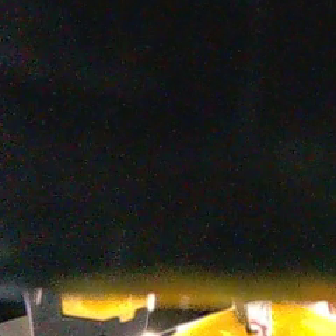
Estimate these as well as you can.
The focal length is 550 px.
(1) Find the distance between the spot at pixel x=260, y=335 and the camera. Answer in a sentence.
Solution: It's roughly 0.078 m from the lens.
(2) Between the spot at pixel x=34, y=318 and the key at x=259, y=319, what's the distance? Tell me briefly.
Solution: Close to 0.052 m.
(3) I want the one farther from the camera, the spot at pixel x=34, y=318 or the key at x=259, y=319. Answer in a sentence.
Solution: The spot at pixel x=34, y=318 sits farther back.
(4) Estimate how far from the lens the spot at pixel x=21, y=326 is. Tell me briefly.
Solution: 0.150 m, roughly.
(5) Judge whether the spot at pixel x=123, y=332 lies more than 0.23 m away from the camera.
Solution: No
